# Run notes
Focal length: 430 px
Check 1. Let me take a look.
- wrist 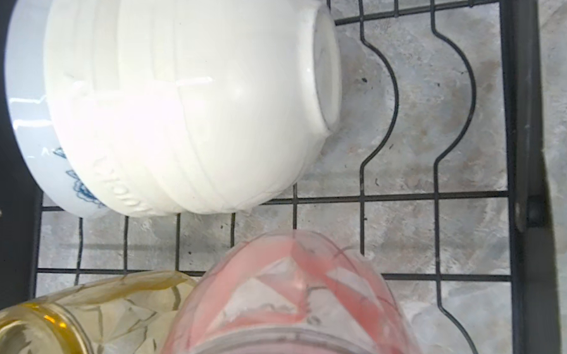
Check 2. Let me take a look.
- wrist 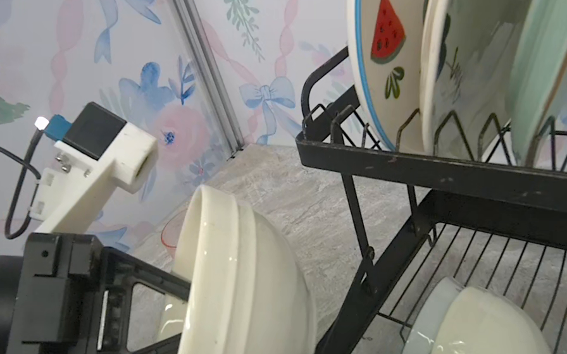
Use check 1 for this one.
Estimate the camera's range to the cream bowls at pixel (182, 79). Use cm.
Around 14.9 centimeters
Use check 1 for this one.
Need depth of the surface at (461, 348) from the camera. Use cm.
Around 21.0 centimeters
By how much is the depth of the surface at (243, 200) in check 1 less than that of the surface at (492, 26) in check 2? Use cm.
7.4 centimeters
